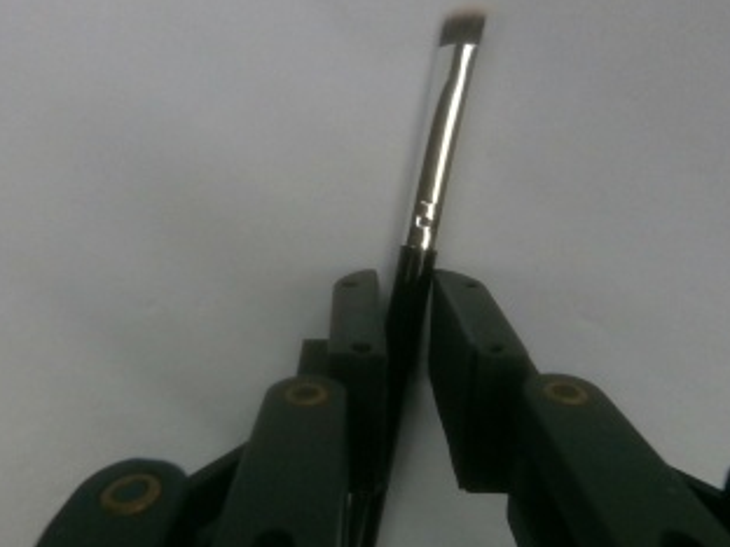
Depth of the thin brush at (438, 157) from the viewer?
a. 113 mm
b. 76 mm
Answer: a
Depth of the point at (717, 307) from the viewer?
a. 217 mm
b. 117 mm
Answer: b
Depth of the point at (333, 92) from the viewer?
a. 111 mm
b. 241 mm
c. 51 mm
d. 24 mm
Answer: a
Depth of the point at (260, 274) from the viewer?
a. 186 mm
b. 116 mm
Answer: b
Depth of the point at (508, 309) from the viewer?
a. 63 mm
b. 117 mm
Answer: b
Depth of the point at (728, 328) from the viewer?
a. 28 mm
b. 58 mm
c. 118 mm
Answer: c
